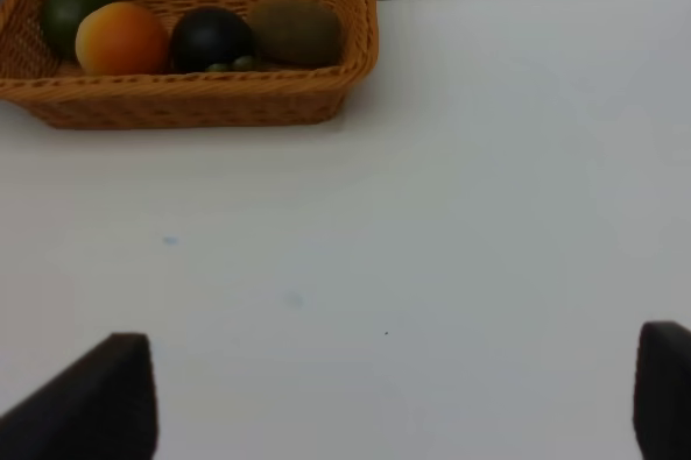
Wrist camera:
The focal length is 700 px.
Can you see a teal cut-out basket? No.
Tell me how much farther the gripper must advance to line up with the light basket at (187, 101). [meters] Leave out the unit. 0.397
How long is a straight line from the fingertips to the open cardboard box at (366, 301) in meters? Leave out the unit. No open cardboard box in view.
